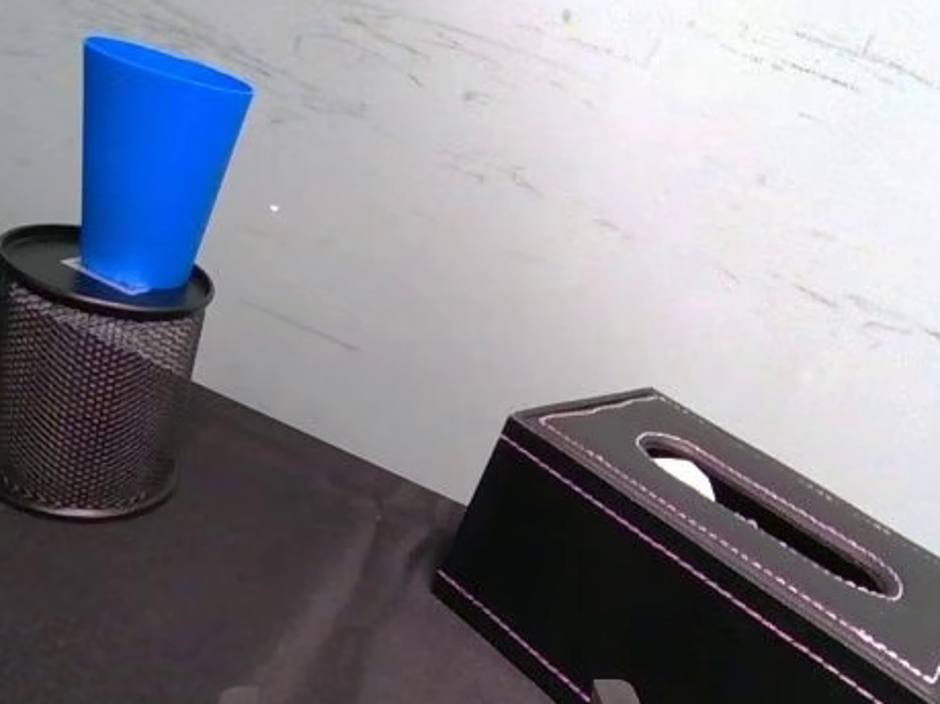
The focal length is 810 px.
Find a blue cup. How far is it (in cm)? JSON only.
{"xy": [160, 113], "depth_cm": 27.9}
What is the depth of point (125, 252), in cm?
30.9
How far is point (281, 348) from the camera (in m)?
0.738
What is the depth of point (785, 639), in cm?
25.6
